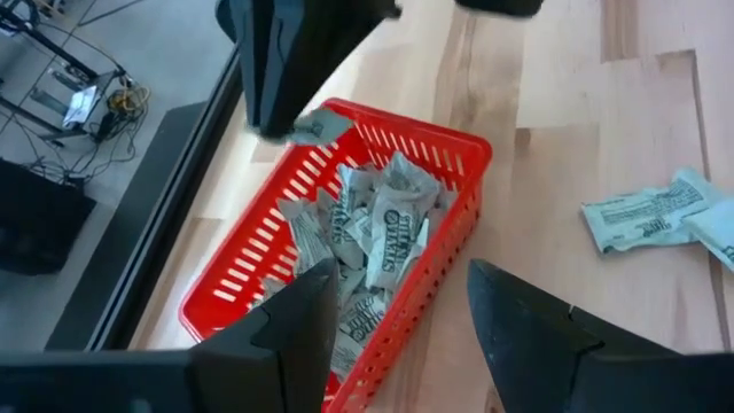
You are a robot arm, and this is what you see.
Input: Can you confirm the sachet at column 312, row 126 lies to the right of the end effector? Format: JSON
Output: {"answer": false}
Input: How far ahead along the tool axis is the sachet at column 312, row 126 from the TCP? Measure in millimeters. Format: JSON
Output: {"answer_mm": 102}
